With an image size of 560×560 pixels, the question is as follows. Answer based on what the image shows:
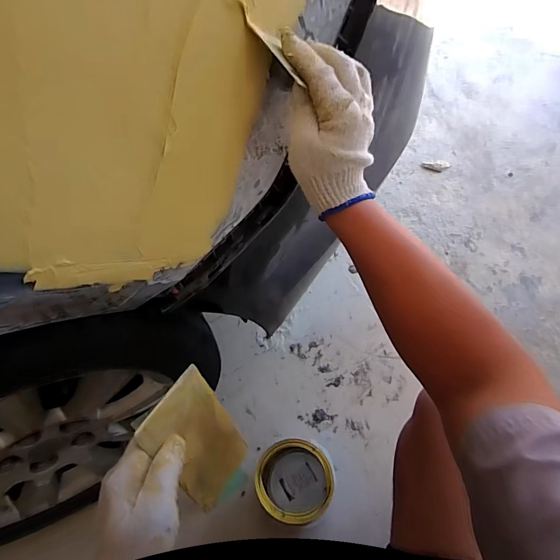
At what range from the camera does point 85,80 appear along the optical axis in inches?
11.40

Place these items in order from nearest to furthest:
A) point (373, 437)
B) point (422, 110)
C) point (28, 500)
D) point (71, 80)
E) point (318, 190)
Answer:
point (71, 80) < point (318, 190) < point (28, 500) < point (373, 437) < point (422, 110)

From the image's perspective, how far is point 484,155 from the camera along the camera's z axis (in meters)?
1.409

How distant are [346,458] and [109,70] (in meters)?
0.896

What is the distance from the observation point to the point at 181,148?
368mm

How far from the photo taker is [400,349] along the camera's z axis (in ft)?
1.297

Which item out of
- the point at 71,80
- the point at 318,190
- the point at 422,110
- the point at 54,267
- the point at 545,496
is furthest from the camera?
the point at 422,110

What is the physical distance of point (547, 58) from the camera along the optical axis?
1701mm

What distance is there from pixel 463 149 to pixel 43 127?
4.923 feet

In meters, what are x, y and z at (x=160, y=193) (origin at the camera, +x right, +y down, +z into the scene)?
(-0.122, -0.089, 0.379)

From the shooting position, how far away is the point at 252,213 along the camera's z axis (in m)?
0.505

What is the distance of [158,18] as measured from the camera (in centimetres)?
29.9

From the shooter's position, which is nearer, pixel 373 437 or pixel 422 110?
pixel 373 437

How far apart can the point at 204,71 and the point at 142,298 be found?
0.248 m

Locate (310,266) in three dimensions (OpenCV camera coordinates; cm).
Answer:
(5.7, -2.4, 69.0)

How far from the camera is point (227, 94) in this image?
369 millimetres

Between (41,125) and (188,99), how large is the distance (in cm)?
12.6

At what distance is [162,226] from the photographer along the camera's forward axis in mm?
396

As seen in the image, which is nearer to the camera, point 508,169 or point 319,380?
point 319,380

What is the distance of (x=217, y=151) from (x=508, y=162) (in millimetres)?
1379

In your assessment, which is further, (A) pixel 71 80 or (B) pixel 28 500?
(B) pixel 28 500

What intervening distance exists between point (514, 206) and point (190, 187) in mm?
1255

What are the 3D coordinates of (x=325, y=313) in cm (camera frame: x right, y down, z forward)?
(13.6, 10.1, 110.4)
